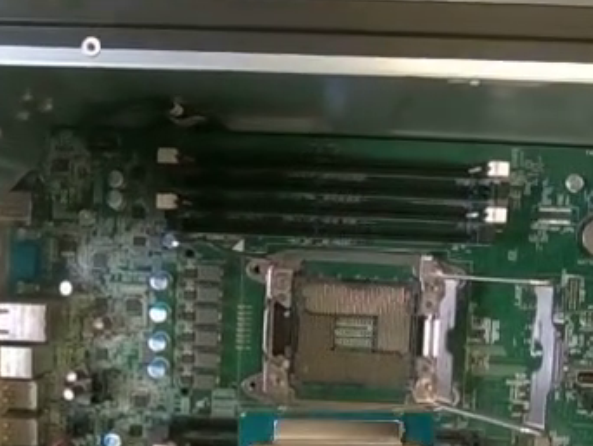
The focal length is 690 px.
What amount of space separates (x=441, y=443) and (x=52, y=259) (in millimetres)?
207

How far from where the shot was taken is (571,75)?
175 millimetres

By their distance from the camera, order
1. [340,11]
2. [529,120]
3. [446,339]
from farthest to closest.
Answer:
[446,339], [529,120], [340,11]

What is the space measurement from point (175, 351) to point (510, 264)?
0.165m

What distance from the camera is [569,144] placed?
328mm

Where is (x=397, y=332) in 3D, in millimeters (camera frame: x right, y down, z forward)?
(48, 52, 321)

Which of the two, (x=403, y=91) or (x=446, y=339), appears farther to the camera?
(x=446, y=339)

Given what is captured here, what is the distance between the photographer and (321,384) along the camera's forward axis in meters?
0.321

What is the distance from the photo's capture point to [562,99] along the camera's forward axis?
242 millimetres

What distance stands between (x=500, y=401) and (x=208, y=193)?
17.0 cm

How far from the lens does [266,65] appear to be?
176mm

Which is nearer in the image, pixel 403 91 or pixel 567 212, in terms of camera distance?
pixel 403 91

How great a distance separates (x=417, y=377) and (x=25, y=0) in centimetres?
23.0

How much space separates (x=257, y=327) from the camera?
324 mm

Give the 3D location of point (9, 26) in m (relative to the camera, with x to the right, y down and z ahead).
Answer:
(-0.073, -0.050, 0.178)

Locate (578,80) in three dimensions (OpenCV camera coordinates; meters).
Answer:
(0.070, -0.035, 0.175)

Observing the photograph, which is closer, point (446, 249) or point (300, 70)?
point (300, 70)

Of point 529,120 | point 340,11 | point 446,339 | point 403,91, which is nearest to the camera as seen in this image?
point 340,11

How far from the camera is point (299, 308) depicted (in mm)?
323

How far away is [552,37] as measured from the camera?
0.175 metres

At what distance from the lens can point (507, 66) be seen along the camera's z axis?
6.88 inches

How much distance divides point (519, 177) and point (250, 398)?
16.5 centimetres

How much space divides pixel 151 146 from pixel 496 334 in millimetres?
187
